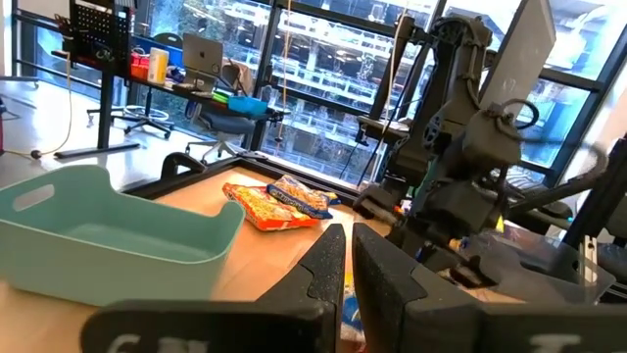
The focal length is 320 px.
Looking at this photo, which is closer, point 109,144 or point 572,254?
point 572,254

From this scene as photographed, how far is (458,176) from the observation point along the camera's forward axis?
1.202ft

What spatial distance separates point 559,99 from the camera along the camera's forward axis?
9.826 feet

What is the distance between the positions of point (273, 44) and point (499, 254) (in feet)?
11.022

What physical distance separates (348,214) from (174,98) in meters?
3.497

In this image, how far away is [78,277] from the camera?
26.6 centimetres

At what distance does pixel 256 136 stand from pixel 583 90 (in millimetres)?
3028

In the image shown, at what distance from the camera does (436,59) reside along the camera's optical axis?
59.6cm

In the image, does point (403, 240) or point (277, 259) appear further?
point (277, 259)

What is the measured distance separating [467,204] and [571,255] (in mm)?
451

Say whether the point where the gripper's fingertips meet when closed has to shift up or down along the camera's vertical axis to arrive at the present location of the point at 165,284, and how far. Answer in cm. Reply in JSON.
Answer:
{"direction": "down", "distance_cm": 7.1}

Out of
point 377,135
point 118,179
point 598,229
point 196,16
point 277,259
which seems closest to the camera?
point 277,259

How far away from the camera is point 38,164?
86.44 inches

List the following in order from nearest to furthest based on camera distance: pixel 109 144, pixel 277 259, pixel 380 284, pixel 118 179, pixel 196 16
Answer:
pixel 380 284, pixel 277 259, pixel 118 179, pixel 109 144, pixel 196 16

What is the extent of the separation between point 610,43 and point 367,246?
3.990 m

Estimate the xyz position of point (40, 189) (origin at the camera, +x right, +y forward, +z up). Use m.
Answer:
(-0.281, 0.319, -0.010)

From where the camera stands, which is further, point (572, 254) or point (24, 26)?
point (24, 26)

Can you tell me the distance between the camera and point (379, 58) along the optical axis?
326.4cm

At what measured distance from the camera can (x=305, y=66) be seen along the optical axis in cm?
338.8

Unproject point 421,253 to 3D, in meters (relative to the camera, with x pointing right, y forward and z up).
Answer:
(0.121, 0.363, -0.085)

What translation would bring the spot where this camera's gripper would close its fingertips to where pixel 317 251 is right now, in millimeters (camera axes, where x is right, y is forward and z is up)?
(-10, -28, 1)

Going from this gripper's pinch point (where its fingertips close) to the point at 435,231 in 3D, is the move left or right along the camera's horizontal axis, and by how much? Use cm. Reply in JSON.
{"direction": "right", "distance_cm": 12.5}

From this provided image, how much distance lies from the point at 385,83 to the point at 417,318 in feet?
4.322

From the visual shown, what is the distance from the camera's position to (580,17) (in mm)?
2843

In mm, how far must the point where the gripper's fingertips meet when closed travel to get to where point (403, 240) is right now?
267

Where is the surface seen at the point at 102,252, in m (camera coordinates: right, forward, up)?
(-0.172, 0.253, -0.059)

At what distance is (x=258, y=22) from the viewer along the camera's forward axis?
335.7 centimetres
